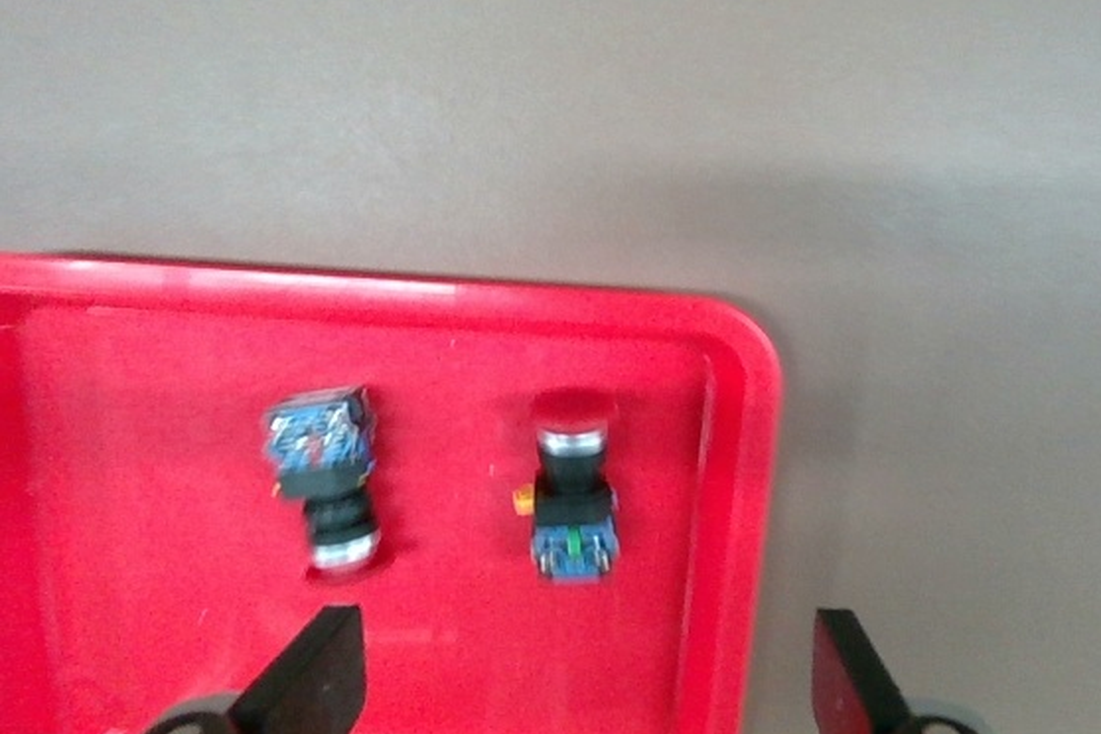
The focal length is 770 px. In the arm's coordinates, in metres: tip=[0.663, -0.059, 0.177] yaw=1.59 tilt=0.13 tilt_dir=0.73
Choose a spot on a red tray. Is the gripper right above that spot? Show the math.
Red tray: pixel (537, 703)
Going straight down, the gripper lands at: (581, 456)
Gap right in the image ~ -0.025 m
Gap up in the image ~ -0.136 m
Image right, in the arm's axes = (cos(yaw), sin(yaw)) = (cos(1.59), sin(1.59)) = (-0.019, 1.000)
Image up, in the arm's axes = (-sin(yaw), cos(yaw)) = (-1.000, -0.019)
Move = gap right * image right + gap up * image up = -0.025 * (-0.019, 1.000) + (-0.136) * (-1.000, -0.019) = (0.136, -0.022) m
Target = tip + move = (0.663, -0.059) + (0.136, -0.022) = (0.799, -0.081) m
Distance to move = sqrt(0.136**2 + (-0.022)**2) = 0.138 m
Lined up (within 0.02 m)? 0.138 >= 0.02, so no
